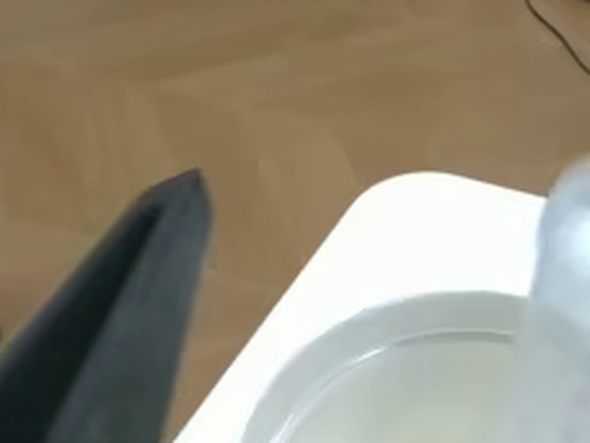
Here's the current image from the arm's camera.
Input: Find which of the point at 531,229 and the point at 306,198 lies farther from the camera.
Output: The point at 306,198
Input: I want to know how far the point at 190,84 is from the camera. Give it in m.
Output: Roughly 1.71 meters
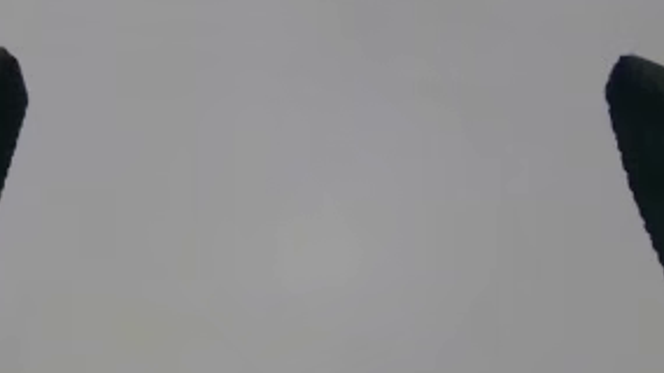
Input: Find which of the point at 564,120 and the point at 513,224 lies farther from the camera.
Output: The point at 564,120
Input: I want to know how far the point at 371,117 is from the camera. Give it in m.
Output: Roughly 0.33 meters
